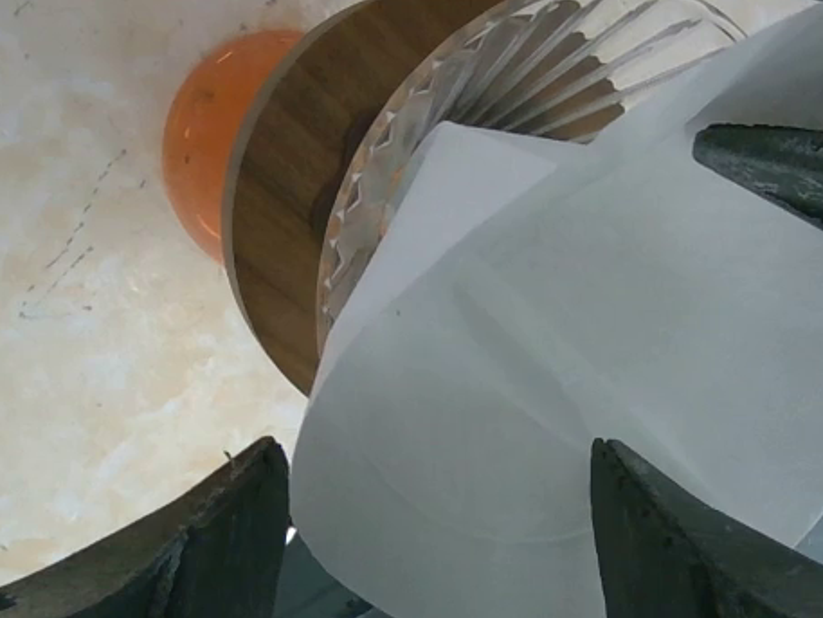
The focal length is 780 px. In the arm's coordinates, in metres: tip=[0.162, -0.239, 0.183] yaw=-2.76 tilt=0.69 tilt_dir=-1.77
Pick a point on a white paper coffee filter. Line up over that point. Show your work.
White paper coffee filter: pixel (647, 314)
Where the gripper would land: (439, 459)
Offset right in the picture ≈ 0.044 m
Offset up in the picture ≈ 0.026 m
Picture right, in the arm's axes = (cos(yaw), sin(yaw)) = (cos(-2.76), sin(-2.76)) = (-0.928, -0.372)
Picture up, in the arm's axes = (-sin(yaw), cos(yaw)) = (0.372, -0.928)
Move = offset right * picture right + offset up * picture up = 0.044 * (-0.928, -0.372) + 0.026 * (0.372, -0.928) = (-0.031, -0.040) m
Goal = tip + move = (0.162, -0.239) + (-0.031, -0.040) = (0.131, -0.279) m
Distance to move = sqrt((-0.031)^2 + (-0.040)^2) = 0.051 m
Lined up before the move (within 0.02 m)? 0.051 >= 0.02, so no
